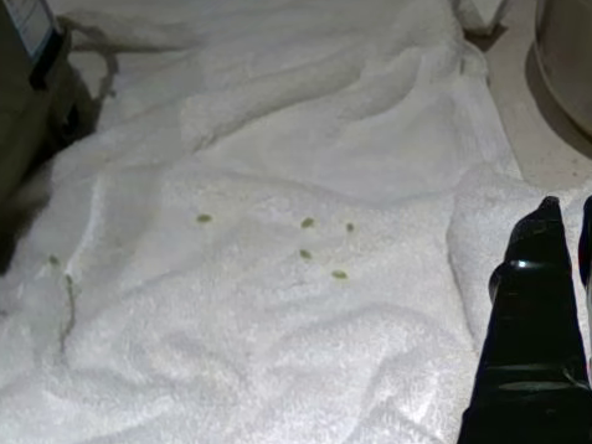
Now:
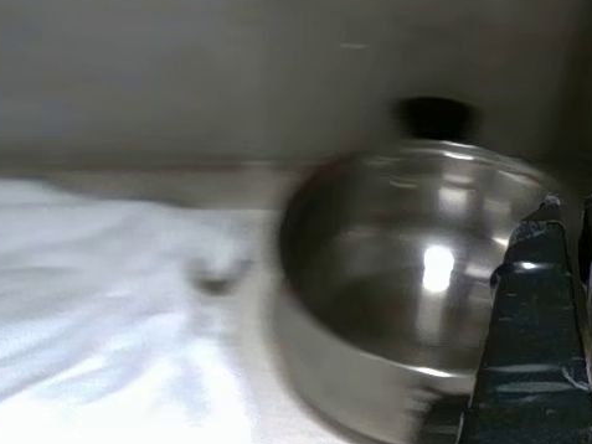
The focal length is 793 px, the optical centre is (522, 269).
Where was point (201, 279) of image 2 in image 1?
[465, 28]
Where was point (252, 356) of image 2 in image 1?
[512, 96]
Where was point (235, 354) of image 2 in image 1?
[494, 94]
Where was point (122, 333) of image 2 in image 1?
[385, 64]
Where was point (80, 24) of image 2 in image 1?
out of view
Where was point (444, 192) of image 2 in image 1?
out of view
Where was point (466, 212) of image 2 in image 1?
out of view
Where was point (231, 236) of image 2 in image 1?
out of view
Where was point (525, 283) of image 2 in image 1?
on the gripper
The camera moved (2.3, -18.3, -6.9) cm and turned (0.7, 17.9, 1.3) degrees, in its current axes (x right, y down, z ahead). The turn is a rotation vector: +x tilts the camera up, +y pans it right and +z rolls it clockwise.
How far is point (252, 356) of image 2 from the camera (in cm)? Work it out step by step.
In image 1: (512, 96)
Lens distortion: small
Without the rotation = (512, 96) rotated by (-0.7, -17.9, -1.3) degrees = (251, 100)
Disparity in y = 100 - 356 = -256 px
Pixels from centre = 100 - 269 = -169 px
Depth = (focal length × move down - pixels from centre × move ahead) / disparity = (793 × (-18.3) - (-169) × (-6.9)) / (-256) = (-14511.9 - 1166.1) / (-256) = -15678 / (-256) = 61.2 cm
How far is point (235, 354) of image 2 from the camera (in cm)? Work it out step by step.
In image 1: (494, 94)
Lens distortion: small
Without the rotation = (494, 94) rotated by (-0.7, -17.9, -1.3) degrees = (231, 97)
Disparity in y = 97 - 354 = -257 px
Pixels from centre = 97 - 269 = -172 px
Depth = (focal length × move down - pixels from centre × move ahead) / disparity = (793 × (-18.3) - (-172) × (-6.9)) / (-257) = (-14511.9 - 1186.8) / (-257) = -15698.7 / (-257) = 61.1 cm
